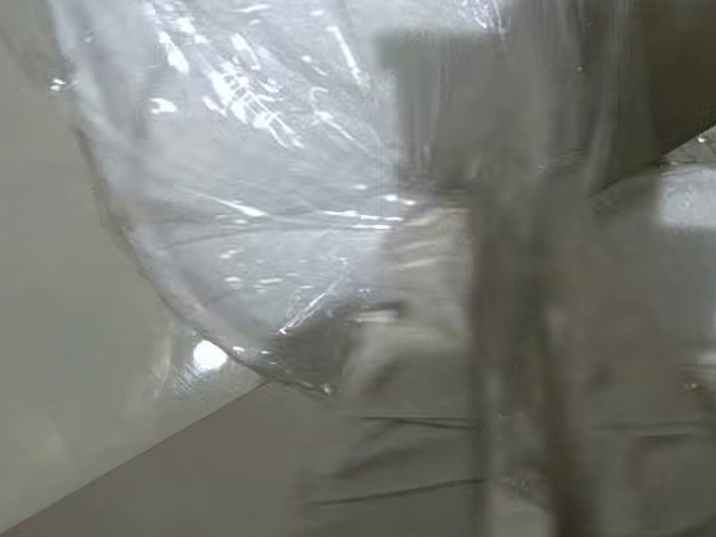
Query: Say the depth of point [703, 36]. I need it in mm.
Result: approximately 290 mm
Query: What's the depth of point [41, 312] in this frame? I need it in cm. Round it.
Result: approximately 45 cm
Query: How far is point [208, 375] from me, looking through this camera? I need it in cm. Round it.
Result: approximately 43 cm
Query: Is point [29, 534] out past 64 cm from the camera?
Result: nope
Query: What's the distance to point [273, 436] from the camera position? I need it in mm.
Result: approximately 428 mm
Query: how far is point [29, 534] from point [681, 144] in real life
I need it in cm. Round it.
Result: approximately 46 cm
